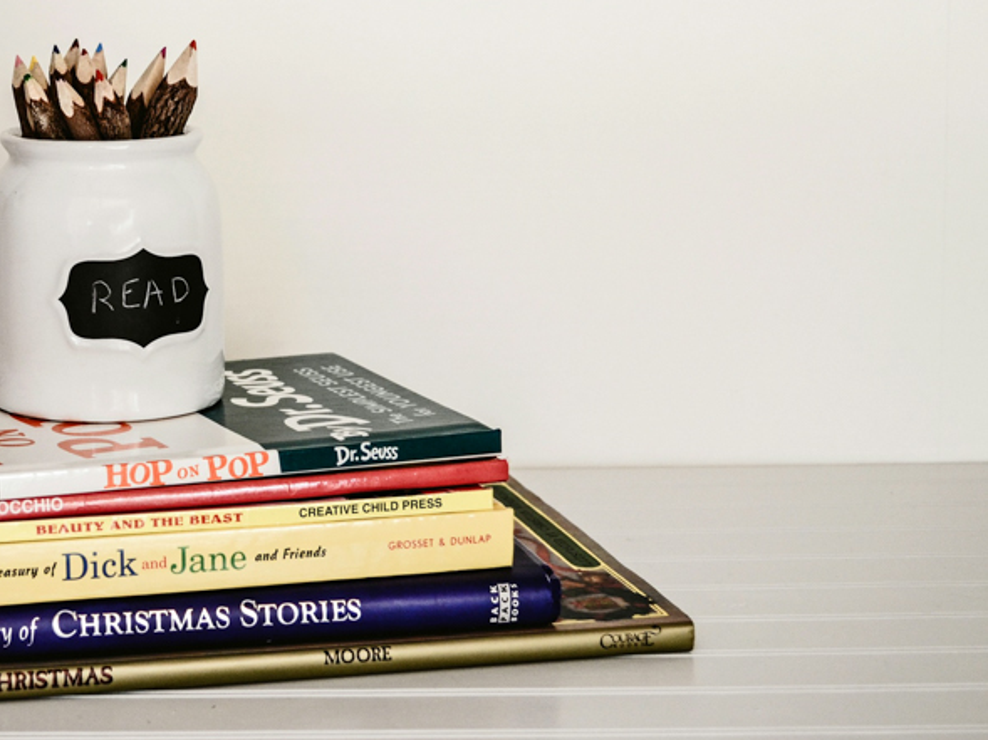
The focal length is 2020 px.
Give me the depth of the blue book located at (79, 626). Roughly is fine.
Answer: 71 centimeters
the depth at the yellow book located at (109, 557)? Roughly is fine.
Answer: 72 centimeters
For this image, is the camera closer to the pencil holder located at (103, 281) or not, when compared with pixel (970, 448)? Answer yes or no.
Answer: yes
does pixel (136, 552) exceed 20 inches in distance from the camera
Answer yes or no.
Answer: yes
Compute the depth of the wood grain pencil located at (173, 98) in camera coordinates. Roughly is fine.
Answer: 79 centimeters
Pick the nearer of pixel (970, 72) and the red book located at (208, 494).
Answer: the red book located at (208, 494)
